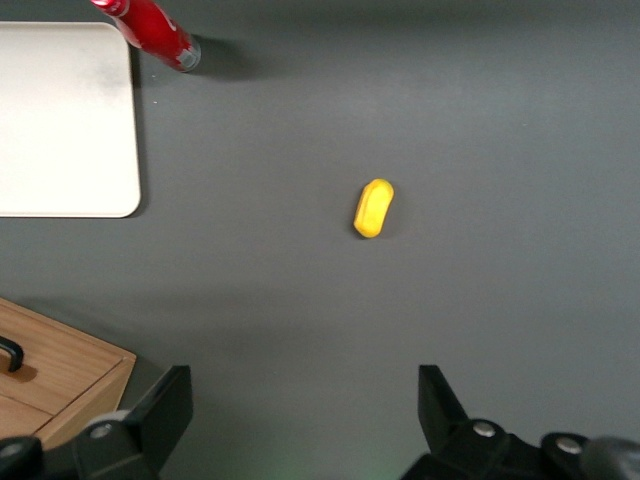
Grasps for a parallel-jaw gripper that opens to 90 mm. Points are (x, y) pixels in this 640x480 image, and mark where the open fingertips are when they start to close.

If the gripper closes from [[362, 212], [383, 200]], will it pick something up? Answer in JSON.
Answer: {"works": false, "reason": "too_narrow"}

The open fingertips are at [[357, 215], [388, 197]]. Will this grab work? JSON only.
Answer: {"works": false, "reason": "too_narrow"}

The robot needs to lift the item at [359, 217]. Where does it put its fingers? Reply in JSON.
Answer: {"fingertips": [[351, 199], [390, 213]]}

